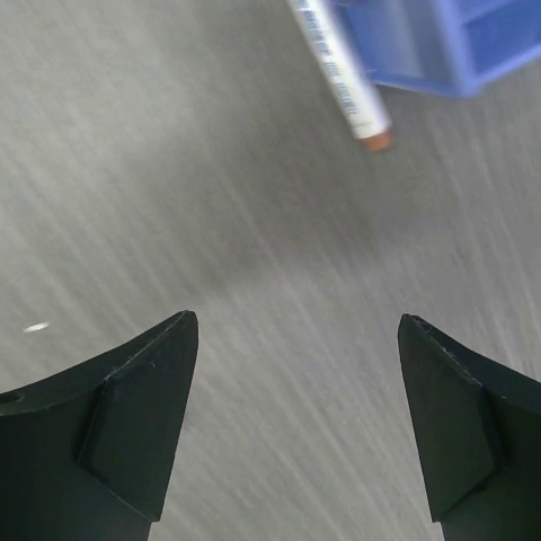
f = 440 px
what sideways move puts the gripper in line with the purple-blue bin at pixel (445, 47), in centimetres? 3.6 right
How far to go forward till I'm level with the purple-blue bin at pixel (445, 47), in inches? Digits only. 0.9
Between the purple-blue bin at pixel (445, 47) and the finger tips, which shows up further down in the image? the finger tips
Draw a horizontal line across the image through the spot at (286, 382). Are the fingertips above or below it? above
